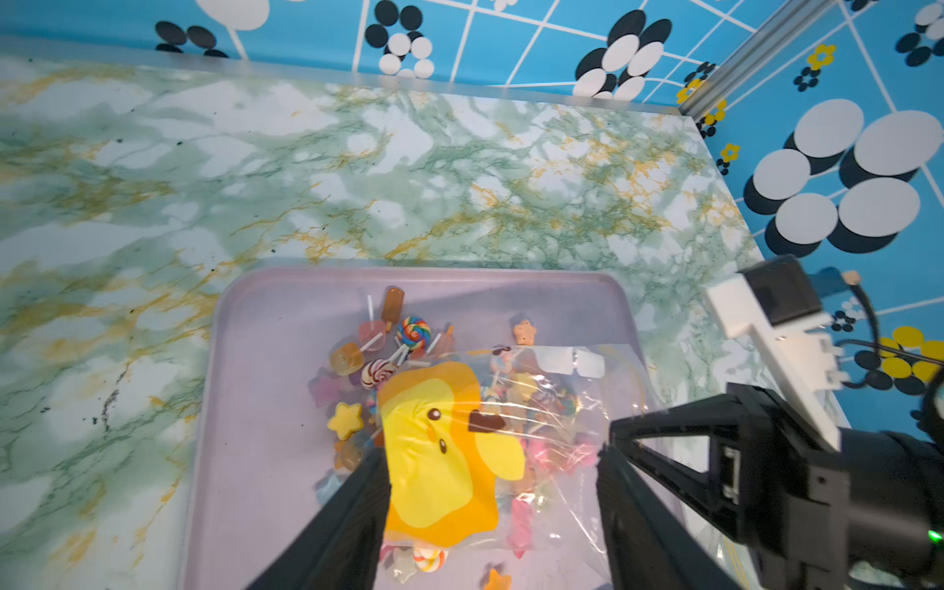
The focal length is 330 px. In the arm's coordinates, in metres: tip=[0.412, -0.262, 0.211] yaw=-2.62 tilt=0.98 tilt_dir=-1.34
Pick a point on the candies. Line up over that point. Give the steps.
Candies: pixel (413, 330)
Where the gripper would land: (412, 457)
Gap right in the image ≈ 0.007 m
Gap up in the image ≈ 0.091 m
Image right, in the arm's axes = (cos(yaw), sin(yaw)) = (cos(-2.62), sin(-2.62)) = (-0.867, -0.498)
Image up, in the arm's axes = (-sin(yaw), cos(yaw)) = (0.498, -0.867)
Move = gap right × image right + gap up × image up = 0.007 × (-0.867, -0.498) + 0.091 × (0.498, -0.867) = (0.039, -0.082) m
New position = tip + move = (0.412, -0.262) + (0.039, -0.082) = (0.451, -0.344) m
Length of the move = √(0.039² + (-0.082)²) = 0.091 m
Lined up before moving (within 0.02 m)? 0.091 ≥ 0.02, so no
